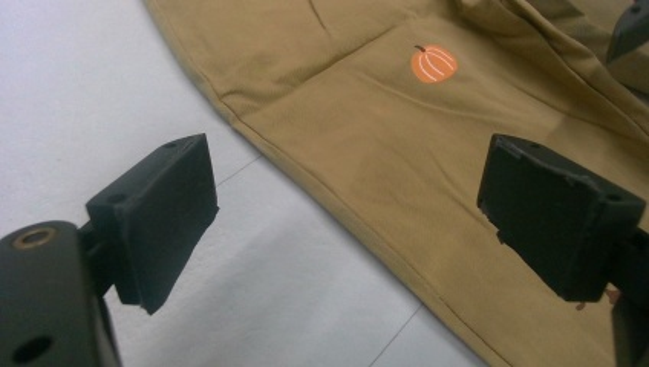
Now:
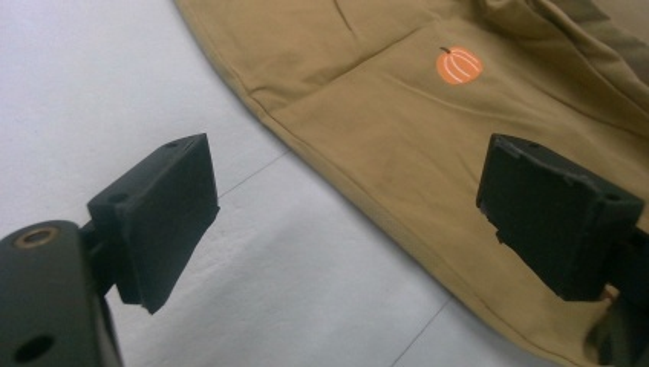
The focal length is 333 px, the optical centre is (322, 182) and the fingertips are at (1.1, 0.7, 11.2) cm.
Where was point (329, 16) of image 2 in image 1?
[304, 15]
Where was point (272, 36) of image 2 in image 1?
[243, 37]
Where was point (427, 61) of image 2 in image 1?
[402, 60]
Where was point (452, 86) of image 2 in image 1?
[426, 85]
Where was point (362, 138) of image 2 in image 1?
[334, 139]
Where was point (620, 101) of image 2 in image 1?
[594, 98]
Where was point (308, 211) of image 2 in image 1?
[281, 217]
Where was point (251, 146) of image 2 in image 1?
[223, 151]
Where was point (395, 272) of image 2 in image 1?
[366, 277]
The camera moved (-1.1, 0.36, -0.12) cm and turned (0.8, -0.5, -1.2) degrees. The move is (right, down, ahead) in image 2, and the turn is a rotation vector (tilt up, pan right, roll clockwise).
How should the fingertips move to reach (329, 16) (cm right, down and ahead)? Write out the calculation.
Same point in image 1: (304, 15)
Lens distortion: small
Corrected for the turn = (304, 15) rotated by (-0.8, 0.5, 1.2) degrees = (310, 21)
Disparity in x = 310 - 329 = -19 px
Pixels from centre = 310 - 322 = -12 px
Depth = (focal length * move right - pixels from centre * move ahead) / disparity = (333 * (-1.1) - (-12) * (-0.12)) / (-19) = (-366.3 - 1.44) / (-19) = -367.74 / (-19) = 19.4 cm
Right of the camera ~ 0.4 cm
Down from the camera ~ -9.9 cm
From the fingertips = (right, down, depth) - fingertips = (0.4, -9.9, 19.4) - (1.1, 0.7, 11.2) = (-0.7, -10.6, 8.2) cm
Between the fingers? no
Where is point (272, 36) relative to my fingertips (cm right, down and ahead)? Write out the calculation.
Same point in image 1: (243, 37)
Lens distortion: small
Corrected for the turn = (243, 37) rotated by (-0.8, 0.5, 1.2) degrees = (250, 41)
Disparity in x = 250 - 272 = -22 px
Pixels from centre = 250 - 322 = -72 px
Depth = (focal length * move right - pixels from centre * move ahead) / disparity = (333 * (-1.1) - (-72) * (-0.12)) / (-22) = (-366.3 - 8.64) / (-22) = -374.94 / (-22) = 17.0 cm
Right of the camera ~ -2.6 cm
Down from the camera ~ -7.6 cm
From the fingertips = (right, down, depth) - fingertips = (-2.6, -7.6, 17.0) - (1.1, 0.7, 11.2) = (-3.7, -8.3, 5.8) cm
Between the fingers? no
